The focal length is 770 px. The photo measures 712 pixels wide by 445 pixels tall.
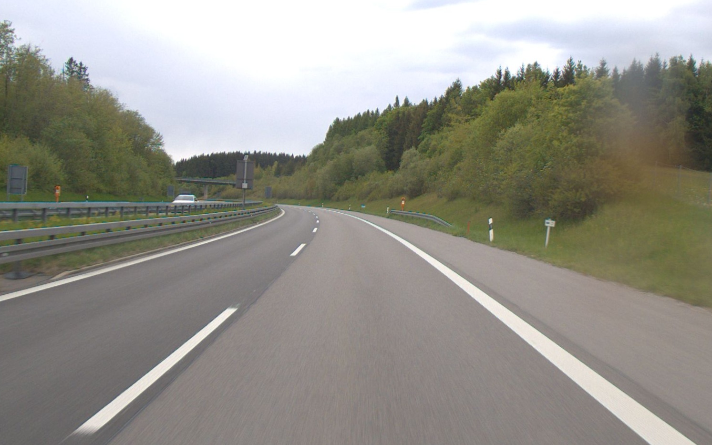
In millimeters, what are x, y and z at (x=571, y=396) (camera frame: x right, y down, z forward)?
(1710, 1315, 6106)

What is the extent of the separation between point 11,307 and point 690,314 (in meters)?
9.86

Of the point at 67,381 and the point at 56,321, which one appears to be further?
the point at 56,321

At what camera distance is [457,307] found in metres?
11.4

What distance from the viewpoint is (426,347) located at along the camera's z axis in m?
8.32

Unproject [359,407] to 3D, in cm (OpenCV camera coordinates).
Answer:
(3, 135, 592)

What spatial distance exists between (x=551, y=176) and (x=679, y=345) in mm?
31419

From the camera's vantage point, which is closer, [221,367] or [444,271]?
[221,367]

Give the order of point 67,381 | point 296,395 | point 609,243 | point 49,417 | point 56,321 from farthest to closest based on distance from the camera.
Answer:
1. point 609,243
2. point 56,321
3. point 67,381
4. point 296,395
5. point 49,417

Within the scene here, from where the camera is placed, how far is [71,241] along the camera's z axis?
17.6m

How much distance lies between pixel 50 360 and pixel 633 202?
102 feet

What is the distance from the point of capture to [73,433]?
522 cm

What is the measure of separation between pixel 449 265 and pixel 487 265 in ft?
3.04

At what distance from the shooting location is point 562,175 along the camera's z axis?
35954 mm

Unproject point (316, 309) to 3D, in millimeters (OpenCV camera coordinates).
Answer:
(-564, 1204, 11220)

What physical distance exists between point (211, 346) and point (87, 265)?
34.7 ft

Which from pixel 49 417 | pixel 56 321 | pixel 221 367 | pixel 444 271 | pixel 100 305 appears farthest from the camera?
pixel 444 271

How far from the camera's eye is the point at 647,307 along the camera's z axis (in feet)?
37.6

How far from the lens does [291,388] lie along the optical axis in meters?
6.38

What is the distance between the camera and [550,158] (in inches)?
1744

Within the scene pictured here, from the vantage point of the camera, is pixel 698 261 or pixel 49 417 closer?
pixel 49 417

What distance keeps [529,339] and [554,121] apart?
3940 centimetres

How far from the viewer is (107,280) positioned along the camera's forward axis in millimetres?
15745
